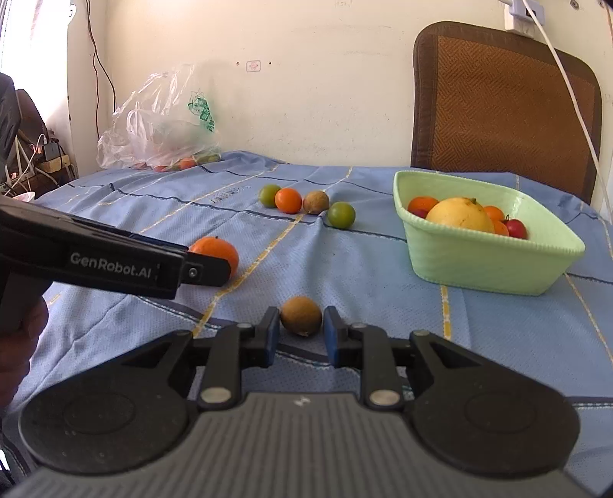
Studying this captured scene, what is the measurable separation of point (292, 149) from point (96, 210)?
38.5 cm

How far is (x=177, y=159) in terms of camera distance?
524 mm

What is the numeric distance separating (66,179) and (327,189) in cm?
77.9

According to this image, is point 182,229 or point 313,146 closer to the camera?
point 182,229

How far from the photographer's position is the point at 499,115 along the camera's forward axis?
350 millimetres

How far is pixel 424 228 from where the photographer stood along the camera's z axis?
171mm

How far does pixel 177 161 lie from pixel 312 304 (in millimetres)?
507

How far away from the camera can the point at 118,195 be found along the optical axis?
41.0 cm

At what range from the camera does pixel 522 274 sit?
0.541ft

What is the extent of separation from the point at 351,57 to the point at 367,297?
1.441 feet

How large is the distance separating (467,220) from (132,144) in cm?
56.9

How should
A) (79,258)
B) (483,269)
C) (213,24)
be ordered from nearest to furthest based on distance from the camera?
1. (79,258)
2. (483,269)
3. (213,24)

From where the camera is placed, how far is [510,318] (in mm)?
160

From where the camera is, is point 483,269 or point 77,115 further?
point 77,115

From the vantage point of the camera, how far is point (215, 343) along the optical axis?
8.1cm

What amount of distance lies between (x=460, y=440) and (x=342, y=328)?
0.067m

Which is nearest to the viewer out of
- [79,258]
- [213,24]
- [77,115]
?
[79,258]

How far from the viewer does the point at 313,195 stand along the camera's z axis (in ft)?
1.027

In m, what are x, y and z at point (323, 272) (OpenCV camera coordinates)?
(0.018, 0.020, 0.217)

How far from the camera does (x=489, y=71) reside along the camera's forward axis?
317 mm

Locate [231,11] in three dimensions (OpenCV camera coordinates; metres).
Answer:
(-0.144, -0.500, 0.443)

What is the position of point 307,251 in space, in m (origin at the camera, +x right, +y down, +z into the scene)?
(0.007, 0.005, 0.239)

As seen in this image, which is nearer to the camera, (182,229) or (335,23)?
(182,229)
